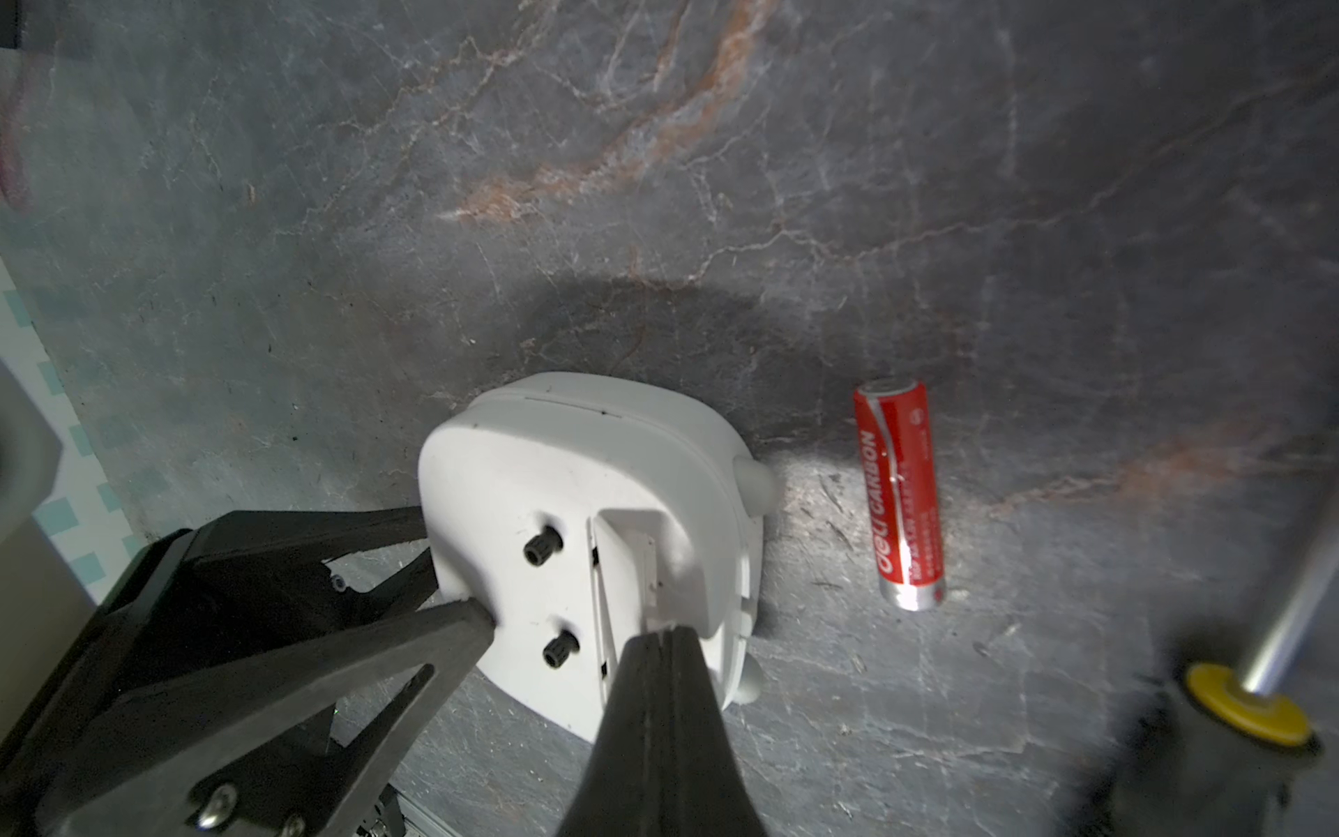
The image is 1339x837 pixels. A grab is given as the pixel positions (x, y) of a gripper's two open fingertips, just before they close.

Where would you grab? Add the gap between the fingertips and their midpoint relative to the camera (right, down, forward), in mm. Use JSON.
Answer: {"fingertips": [[818, 486], [999, 482]], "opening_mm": 36, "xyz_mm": [55, 17, 106]}

